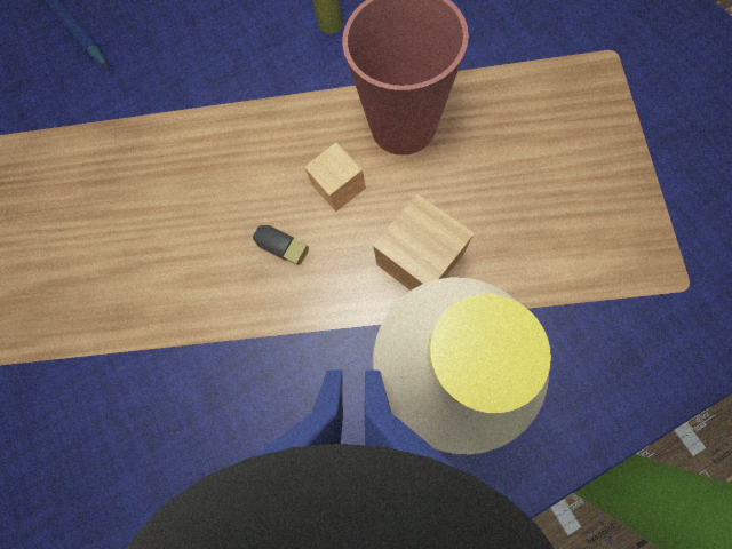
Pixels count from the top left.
Q: please estimate depth for the block seen at (x=421, y=244)
Answer in a sentence.
A: Seen from the camera, the block seen at (x=421, y=244) lies at a depth of 254 mm.
Q: From the camera, how far is the plug seen at (x=280, y=244)? Answer in a sentence.
A: In camera coordinates, the plug seen at (x=280, y=244) has a depth of 294 mm.
Q: Is the bottle seen at (x=467, y=361) nearer to the point the photo was taken from than the cup seen at (x=404, y=58)? (Y/N)
A: Y
Q: How far off is the block seen at (x=421, y=244) from the plug seen at (x=280, y=244)? Answer in a sentence.
A: The vector from the plug seen at (x=280, y=244) to the block seen at (x=421, y=244) has a length of 105 mm.
